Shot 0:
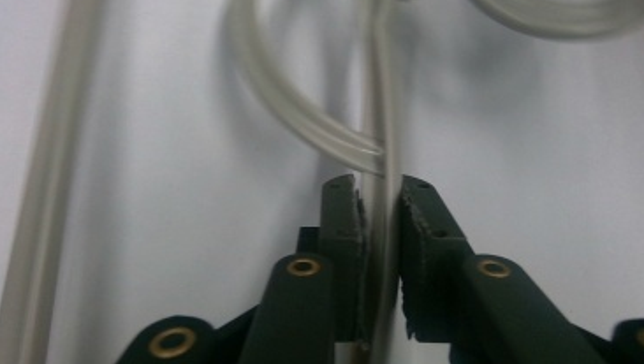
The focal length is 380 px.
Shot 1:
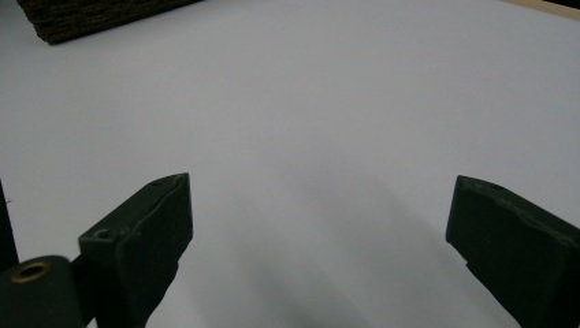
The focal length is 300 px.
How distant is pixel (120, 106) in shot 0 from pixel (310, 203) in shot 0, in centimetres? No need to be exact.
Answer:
The distance from pixel (310, 203) in shot 0 to pixel (120, 106) in shot 0 is 7 cm.
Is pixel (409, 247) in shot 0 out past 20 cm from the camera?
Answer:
No
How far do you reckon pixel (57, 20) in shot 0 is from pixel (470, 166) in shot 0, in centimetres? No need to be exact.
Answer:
The Euclidean distance from pixel (57, 20) in shot 0 to pixel (470, 166) in shot 0 measures 16 cm.
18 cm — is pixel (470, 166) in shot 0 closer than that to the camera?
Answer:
Yes
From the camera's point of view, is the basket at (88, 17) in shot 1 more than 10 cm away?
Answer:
Yes
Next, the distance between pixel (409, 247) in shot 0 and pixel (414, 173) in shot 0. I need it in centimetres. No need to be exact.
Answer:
A string stretched from pixel (409, 247) in shot 0 to pixel (414, 173) in shot 0 would measure 5 cm.
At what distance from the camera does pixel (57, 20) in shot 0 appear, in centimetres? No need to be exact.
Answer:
Seen from the camera, pixel (57, 20) in shot 0 lies at a depth of 15 cm.
